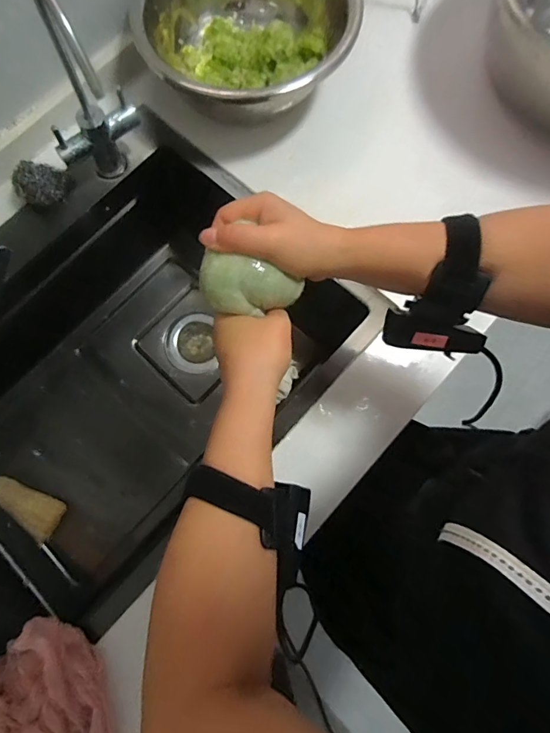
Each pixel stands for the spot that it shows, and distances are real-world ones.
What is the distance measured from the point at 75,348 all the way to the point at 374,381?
0.484 metres

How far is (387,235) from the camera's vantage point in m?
0.317

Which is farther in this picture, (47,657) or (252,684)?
(47,657)

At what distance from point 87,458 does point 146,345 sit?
20.4 centimetres

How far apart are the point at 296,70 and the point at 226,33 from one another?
120mm

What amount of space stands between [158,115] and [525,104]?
46.5 centimetres

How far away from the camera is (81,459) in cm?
65.1

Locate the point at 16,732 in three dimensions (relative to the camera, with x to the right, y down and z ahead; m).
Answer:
(-0.221, 0.304, 0.351)

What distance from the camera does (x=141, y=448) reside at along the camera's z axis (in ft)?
2.198

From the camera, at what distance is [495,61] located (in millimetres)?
519

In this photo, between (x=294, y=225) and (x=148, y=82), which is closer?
(x=294, y=225)

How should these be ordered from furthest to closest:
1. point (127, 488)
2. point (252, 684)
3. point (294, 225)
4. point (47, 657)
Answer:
point (127, 488) → point (47, 657) → point (294, 225) → point (252, 684)

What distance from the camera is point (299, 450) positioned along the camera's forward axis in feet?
1.565

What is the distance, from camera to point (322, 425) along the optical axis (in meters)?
0.486

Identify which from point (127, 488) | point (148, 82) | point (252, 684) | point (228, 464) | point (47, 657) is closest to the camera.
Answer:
point (252, 684)

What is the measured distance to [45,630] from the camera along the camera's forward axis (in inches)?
15.68

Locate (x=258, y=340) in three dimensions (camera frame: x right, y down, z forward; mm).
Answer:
(-17, -23, 327)

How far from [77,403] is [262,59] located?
575 mm

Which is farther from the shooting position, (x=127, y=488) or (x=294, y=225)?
(x=127, y=488)

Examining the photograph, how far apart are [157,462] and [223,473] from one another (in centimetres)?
43.6

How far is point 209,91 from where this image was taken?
44.6 centimetres

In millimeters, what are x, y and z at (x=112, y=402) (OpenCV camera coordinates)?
(-278, 56, 682)

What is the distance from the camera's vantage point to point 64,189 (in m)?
0.493
